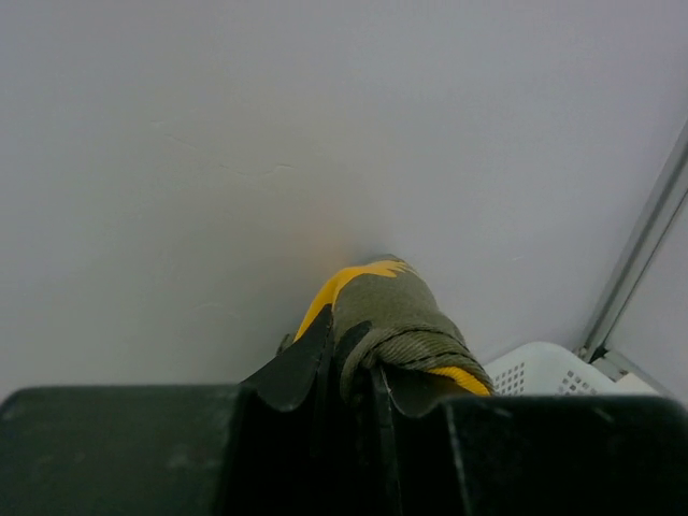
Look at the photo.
**Question:** The cloth at (391, 312) is how far from the camera?
a: 0.251 m
b: 0.062 m
c: 0.508 m
d: 0.125 m
**Answer:** d

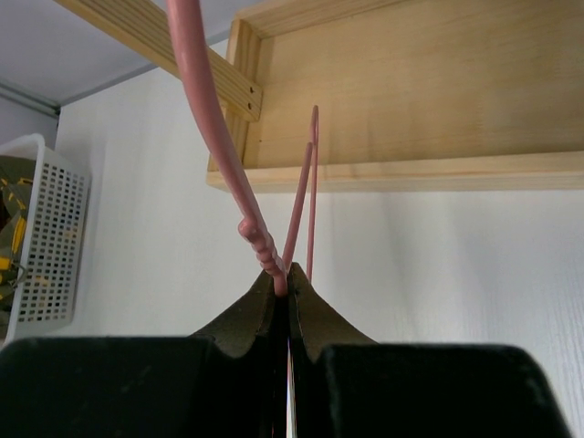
**Question:** Pixel (451, 136) is how far from the camera?
a: 0.724 m
b: 0.080 m
c: 0.166 m
d: 0.347 m
**Answer:** d

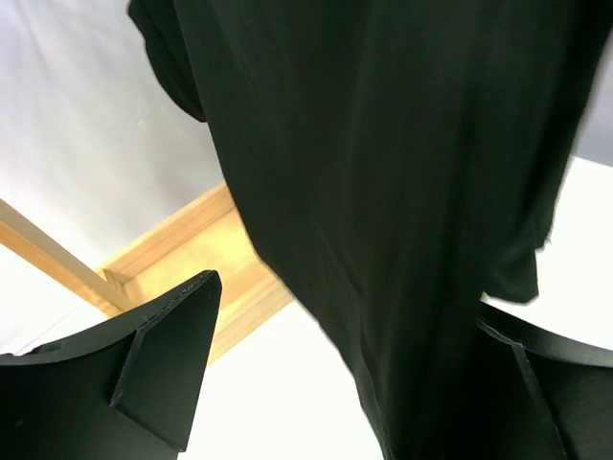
**Question:** Pixel (514, 318) is how far from the camera?
a: 0.231 m
b: 0.093 m
c: 0.146 m
**Answer:** b

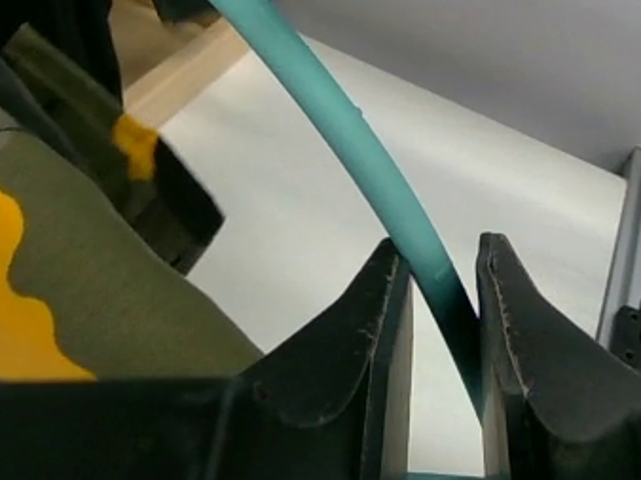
**Question:** Pixel (507, 255) is how far from the camera?
a: 0.220 m
b: 0.129 m
c: 0.044 m
d: 0.075 m
**Answer:** b

